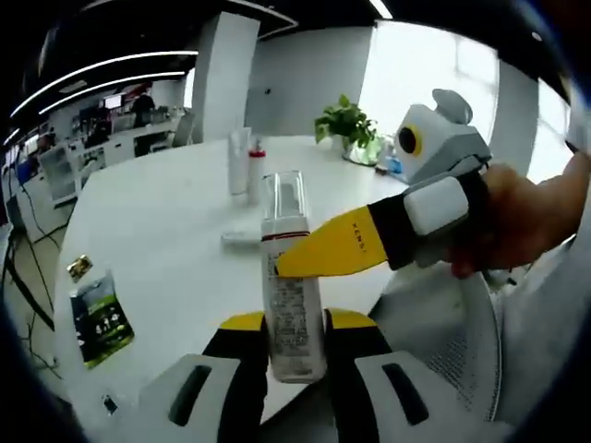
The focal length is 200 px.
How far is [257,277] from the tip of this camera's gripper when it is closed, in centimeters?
18.0

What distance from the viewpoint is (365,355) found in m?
0.062

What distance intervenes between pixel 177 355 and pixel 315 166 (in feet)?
2.675

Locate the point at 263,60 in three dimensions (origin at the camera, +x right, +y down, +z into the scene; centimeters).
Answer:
(-65.2, -296.9, 266.4)

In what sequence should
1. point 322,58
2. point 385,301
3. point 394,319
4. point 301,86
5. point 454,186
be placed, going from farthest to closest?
point 301,86, point 322,58, point 385,301, point 394,319, point 454,186

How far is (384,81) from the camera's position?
71.98 inches

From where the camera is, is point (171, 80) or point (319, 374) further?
point (171, 80)

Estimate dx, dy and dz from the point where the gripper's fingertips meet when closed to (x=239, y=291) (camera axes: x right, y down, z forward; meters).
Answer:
(-0.083, 0.050, 0.137)

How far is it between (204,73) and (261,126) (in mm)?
1501

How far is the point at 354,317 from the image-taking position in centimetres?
9.2

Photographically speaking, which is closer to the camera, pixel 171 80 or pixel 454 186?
pixel 454 186

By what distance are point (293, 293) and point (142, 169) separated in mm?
874

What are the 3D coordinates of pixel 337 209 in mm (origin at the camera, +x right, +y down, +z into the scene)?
(103, -34, 520)

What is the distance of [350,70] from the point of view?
79.41 inches

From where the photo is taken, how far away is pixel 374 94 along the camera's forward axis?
199.3 cm

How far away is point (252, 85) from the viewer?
3.014 meters

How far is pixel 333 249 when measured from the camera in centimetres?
7.9

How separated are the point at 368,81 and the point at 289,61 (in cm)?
143.0

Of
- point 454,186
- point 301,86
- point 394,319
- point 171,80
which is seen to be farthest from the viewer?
point 171,80

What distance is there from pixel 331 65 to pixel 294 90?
0.752m

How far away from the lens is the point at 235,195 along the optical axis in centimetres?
42.9

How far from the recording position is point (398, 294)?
10.80 inches

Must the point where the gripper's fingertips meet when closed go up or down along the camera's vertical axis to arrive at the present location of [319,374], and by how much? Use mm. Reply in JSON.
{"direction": "down", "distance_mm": 27}

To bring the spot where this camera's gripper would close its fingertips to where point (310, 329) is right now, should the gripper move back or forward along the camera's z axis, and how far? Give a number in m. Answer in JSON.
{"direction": "back", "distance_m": 0.039}

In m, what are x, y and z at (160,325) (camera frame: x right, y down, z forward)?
(-0.182, 0.136, 0.182)

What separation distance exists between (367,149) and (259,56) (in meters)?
3.257
